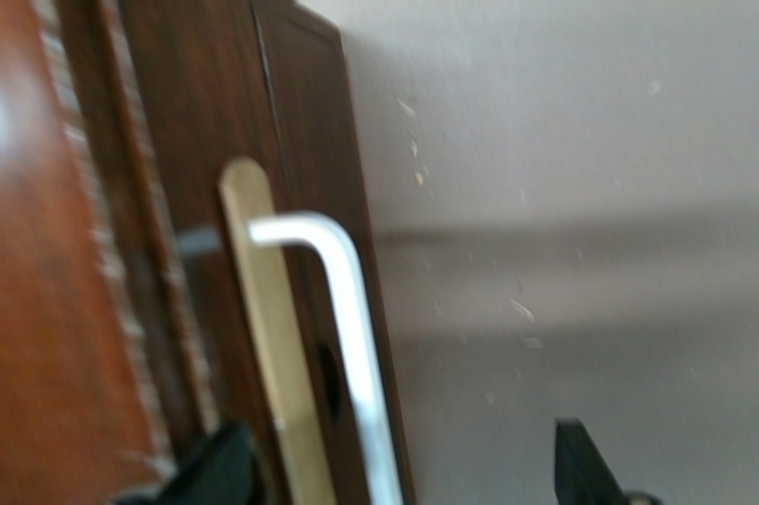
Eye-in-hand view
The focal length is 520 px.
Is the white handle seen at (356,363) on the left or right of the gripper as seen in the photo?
Left.
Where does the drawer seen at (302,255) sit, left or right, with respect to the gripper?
Left.
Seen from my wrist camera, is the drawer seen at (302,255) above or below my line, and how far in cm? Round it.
Up: 5 cm.
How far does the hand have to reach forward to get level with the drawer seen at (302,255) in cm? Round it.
5 cm.
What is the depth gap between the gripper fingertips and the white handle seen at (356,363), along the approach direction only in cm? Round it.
2 cm.
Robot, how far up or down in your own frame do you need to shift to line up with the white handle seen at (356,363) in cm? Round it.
Up: 2 cm.
